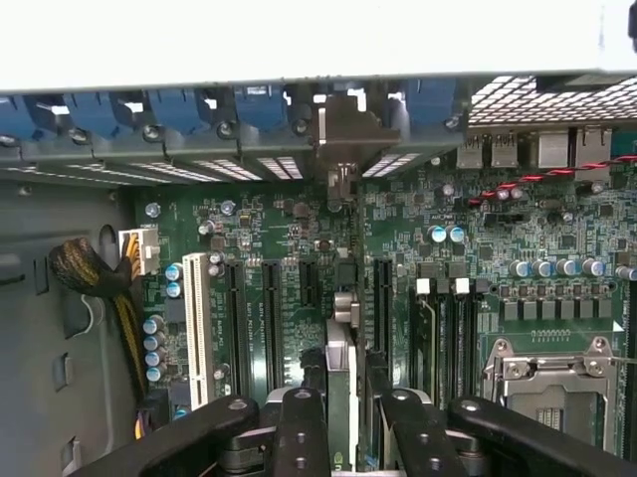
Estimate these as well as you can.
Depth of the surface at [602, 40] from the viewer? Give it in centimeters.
Its depth is about 6.4 cm.
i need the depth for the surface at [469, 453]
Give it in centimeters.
Estimated at 9.5 cm.
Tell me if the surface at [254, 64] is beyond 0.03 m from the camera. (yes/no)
Yes
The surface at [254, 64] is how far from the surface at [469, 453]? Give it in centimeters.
Close to 9.9 cm.
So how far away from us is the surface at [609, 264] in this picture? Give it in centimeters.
21.6 cm or so.
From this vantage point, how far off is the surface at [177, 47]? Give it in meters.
I'd say 0.064 m.
